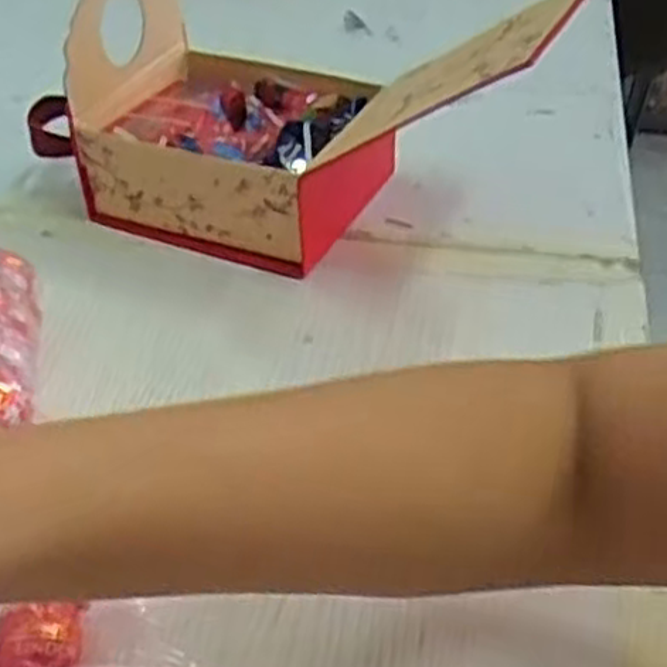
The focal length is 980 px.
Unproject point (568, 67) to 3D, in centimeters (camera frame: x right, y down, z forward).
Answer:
(15.3, -17.3, 64.5)

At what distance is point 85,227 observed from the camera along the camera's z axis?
0.555m

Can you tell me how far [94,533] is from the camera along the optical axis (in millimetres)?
209

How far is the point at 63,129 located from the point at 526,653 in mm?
370

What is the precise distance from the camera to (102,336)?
0.486 metres

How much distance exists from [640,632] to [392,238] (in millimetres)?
263

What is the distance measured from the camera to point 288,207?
49.8 centimetres

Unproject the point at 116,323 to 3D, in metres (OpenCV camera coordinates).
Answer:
(-0.108, -0.005, 0.491)

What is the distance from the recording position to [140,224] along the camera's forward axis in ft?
1.804

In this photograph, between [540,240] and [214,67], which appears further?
[214,67]

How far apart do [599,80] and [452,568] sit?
1.510 ft

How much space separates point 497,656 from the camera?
1.146ft

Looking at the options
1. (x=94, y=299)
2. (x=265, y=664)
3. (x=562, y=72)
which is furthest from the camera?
(x=562, y=72)

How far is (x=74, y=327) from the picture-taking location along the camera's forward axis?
490 millimetres

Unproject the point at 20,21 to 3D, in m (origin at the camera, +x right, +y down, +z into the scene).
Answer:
(-0.294, -0.293, 0.929)

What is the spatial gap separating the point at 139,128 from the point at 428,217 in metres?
0.168

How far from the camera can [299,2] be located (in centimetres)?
84.6

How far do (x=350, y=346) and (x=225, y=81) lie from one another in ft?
0.704

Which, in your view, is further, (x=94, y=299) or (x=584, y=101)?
(x=584, y=101)

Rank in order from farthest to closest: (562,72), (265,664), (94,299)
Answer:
1. (562,72)
2. (94,299)
3. (265,664)

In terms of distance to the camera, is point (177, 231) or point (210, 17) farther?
point (210, 17)

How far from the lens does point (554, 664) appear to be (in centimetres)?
34.7

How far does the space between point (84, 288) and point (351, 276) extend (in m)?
0.139
